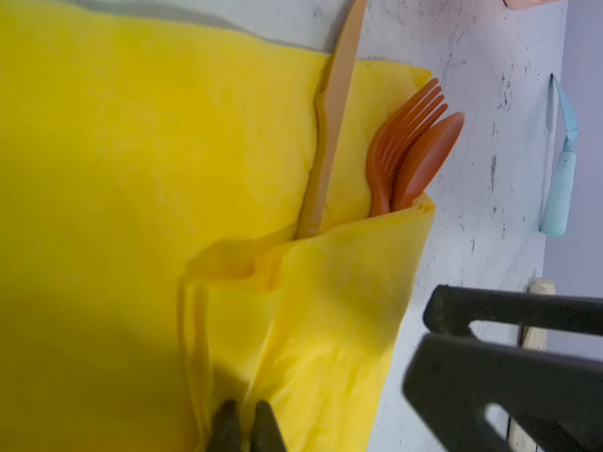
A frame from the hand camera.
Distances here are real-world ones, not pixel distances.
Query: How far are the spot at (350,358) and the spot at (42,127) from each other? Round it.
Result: 0.11 meters
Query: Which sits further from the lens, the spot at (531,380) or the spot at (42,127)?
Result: the spot at (531,380)
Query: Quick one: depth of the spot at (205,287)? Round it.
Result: 0.08 meters
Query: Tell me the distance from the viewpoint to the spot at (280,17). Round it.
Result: 0.10 meters
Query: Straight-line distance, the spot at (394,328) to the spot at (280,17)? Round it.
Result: 0.11 meters
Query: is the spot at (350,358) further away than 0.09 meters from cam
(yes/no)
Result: yes
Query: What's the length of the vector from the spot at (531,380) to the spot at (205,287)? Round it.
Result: 0.07 meters
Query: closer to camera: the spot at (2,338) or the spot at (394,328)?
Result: the spot at (2,338)
